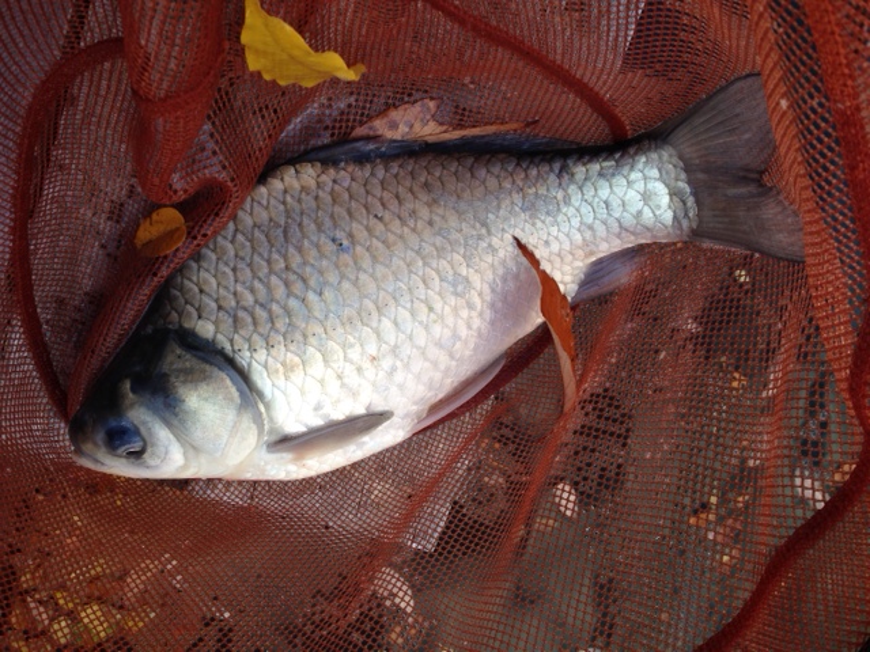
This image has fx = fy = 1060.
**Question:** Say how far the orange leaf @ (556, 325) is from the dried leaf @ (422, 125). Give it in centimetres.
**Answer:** Somewhere around 8.9 cm.

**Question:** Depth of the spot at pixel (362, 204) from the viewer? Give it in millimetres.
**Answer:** About 375 mm.

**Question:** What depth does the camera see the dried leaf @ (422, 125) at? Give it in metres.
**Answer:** That's 0.394 m.

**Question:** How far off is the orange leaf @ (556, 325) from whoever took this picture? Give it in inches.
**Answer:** Maybe 15.3 in.

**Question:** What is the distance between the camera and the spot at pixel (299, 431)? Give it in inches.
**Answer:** Somewhere near 15.0 in.

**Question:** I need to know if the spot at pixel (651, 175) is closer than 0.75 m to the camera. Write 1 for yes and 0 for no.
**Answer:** 1

